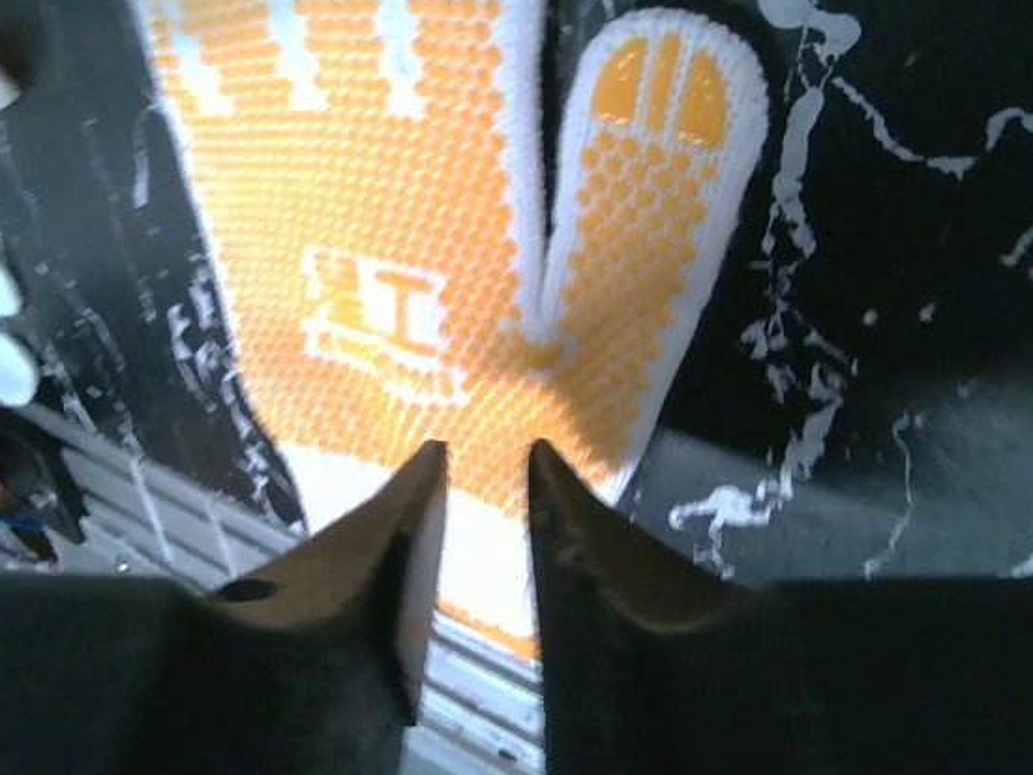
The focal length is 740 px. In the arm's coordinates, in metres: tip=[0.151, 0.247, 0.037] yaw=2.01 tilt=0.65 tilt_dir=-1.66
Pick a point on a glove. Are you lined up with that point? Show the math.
Glove: pixel (345, 49)
Spot straight below the gripper: (527, 419)
Offset right in the picture ≈ -0.043 m
Offset up in the picture ≈ 0.071 m
Picture right, in the arm's axes = (cos(yaw), sin(yaw)) = (cos(2.01), sin(2.01)) = (-0.425, 0.905)
Picture up, in the arm's axes = (-sin(yaw), cos(yaw)) = (-0.905, -0.425)
Move = offset right × picture right + offset up × picture up = -0.043 × (-0.425, 0.905) + 0.071 × (-0.905, -0.425) = (-0.046, -0.069) m
Target = tip + move = (0.151, 0.247) + (-0.046, -0.069) = (0.105, 0.178) m
Distance to move = √((-0.046)² + (-0.069)²) = 0.083 m
Lined up (within 0.02 m)? 0.083 ≥ 0.02, so no
